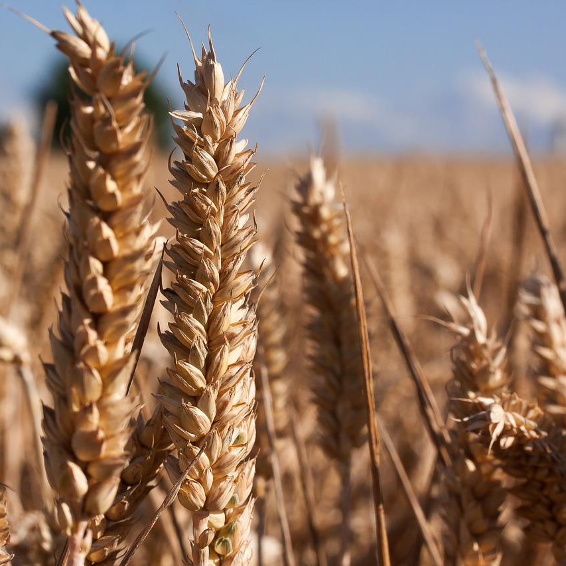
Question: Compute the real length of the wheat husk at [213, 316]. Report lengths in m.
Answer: Roughly 0.09 m.

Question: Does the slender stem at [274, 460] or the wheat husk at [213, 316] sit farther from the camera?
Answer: My answer is the slender stem.

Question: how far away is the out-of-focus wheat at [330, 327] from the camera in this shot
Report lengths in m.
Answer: I'd say 0.24 m.

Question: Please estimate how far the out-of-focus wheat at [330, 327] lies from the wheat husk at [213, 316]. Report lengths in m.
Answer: It comes to 0.09 m.

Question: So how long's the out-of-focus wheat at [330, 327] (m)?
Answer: It comes to about 0.11 m.

